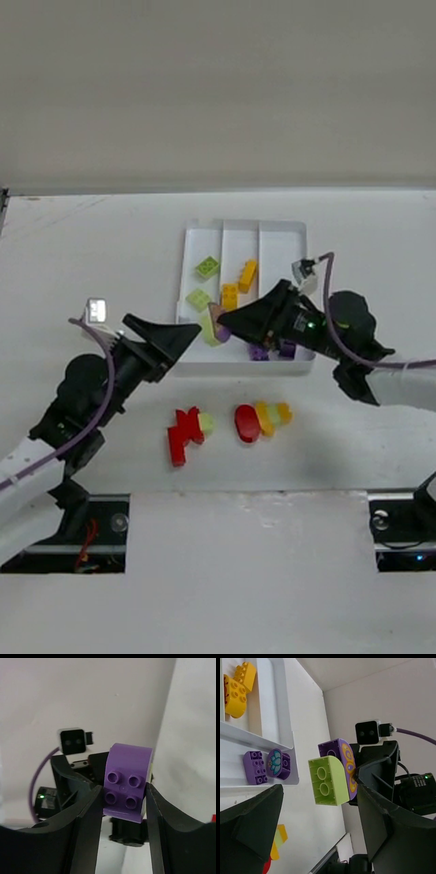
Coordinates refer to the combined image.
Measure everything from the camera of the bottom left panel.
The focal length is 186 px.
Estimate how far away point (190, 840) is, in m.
0.043
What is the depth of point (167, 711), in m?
0.602
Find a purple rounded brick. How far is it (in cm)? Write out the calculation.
Pixel: (126, 786)
Edges: (121, 819), (131, 745)
Apparent size = √((131 - 121)² + (819 - 745)²) = 75 px
Actual size ≈ 5.7 cm
Depth = focal length × actual size / apparent size = 186 × 5.7 / 75 = 14.1 cm
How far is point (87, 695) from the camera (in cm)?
62.9
